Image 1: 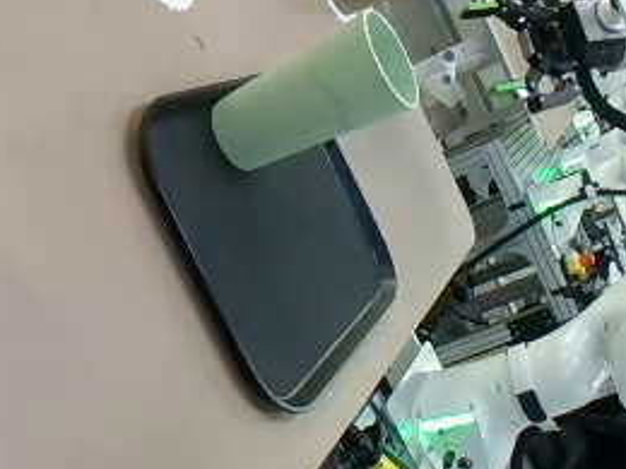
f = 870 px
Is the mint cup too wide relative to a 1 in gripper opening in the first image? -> Yes
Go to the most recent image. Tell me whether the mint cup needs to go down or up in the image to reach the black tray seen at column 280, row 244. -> down
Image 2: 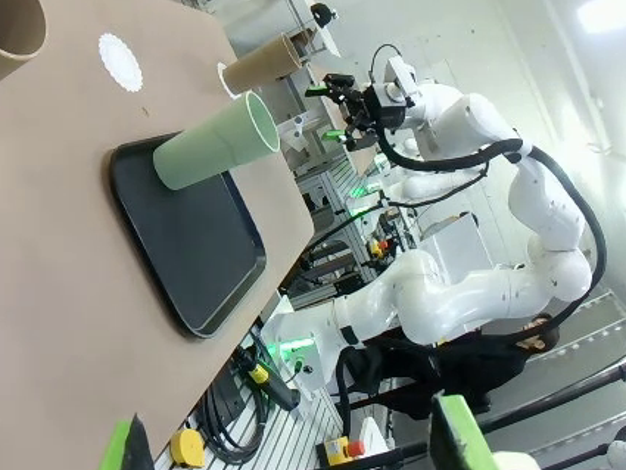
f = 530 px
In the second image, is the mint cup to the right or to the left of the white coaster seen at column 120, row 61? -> right
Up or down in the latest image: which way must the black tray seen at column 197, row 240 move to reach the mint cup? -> up
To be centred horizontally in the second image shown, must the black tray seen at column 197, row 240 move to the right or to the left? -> right
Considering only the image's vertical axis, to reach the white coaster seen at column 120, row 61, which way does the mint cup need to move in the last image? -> up
